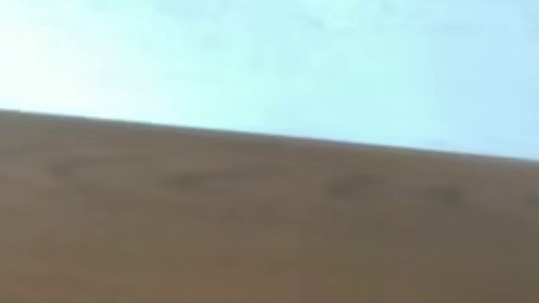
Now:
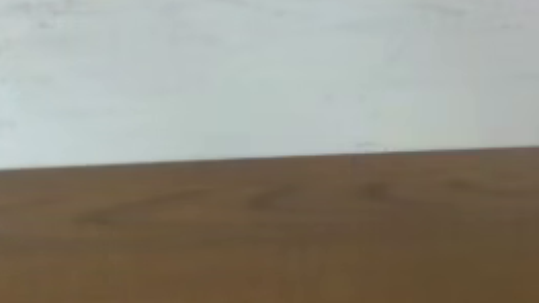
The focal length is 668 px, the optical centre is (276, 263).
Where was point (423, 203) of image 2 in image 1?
[495, 212]
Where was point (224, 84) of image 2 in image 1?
[319, 67]
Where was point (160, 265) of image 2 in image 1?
[239, 237]
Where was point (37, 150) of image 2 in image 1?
[132, 104]
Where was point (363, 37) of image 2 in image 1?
[463, 39]
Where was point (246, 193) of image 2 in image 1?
[326, 176]
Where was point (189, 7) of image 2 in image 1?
out of view
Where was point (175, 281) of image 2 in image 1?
[251, 255]
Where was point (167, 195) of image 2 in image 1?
[249, 167]
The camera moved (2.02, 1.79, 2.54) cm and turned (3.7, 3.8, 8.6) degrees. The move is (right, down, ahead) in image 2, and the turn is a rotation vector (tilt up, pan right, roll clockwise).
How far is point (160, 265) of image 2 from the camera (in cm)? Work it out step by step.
In image 1: (239, 237)
Lens distortion: small
Corrected for the turn = (239, 237) rotated by (-3.7, -3.8, -8.6) degrees = (194, 289)
Disparity in x = 194 - 160 = 34 px
Pixels from centre = 194 - 276 = -82 px
Depth = (focal length * move right - pixels from centre * move ahead) / disparity = (668 * 2.02 - (-82) * 2.54) / 34 = (1349.36 - (-208.28)) / 34 = 1557.64 / 34 = 45.8 cm
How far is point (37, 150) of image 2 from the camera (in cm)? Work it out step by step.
In image 1: (132, 104)
Lens distortion: small
Corrected for the turn = (132, 104) rotated by (-3.7, -3.8, -8.6) degrees = (68, 173)
Disparity in x = 68 - 37 = 31 px
Pixels from centre = 68 - 276 = -208 px
Depth = (focal length * move right - pixels from centre * move ahead) / disparity = (668 * 2.02 - (-208) * 2.54) / 31 = (1349.36 - (-528.32)) / 31 = 1877.68 / 31 = 60.6 cm
